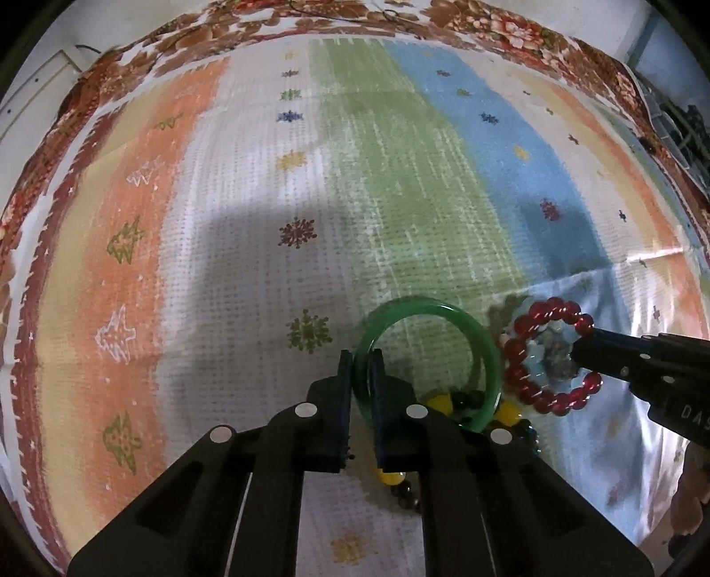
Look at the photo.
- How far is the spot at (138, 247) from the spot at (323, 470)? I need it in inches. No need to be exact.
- Roughly 7 in.
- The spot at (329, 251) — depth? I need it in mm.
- I'd say 146 mm.
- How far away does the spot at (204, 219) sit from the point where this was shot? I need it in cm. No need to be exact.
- 15 cm or so.
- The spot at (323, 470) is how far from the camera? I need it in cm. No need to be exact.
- The camera is 7 cm from the spot at (323, 470).
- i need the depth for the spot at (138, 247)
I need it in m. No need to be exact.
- Maybe 0.14 m.
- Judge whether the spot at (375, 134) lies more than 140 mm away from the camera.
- yes
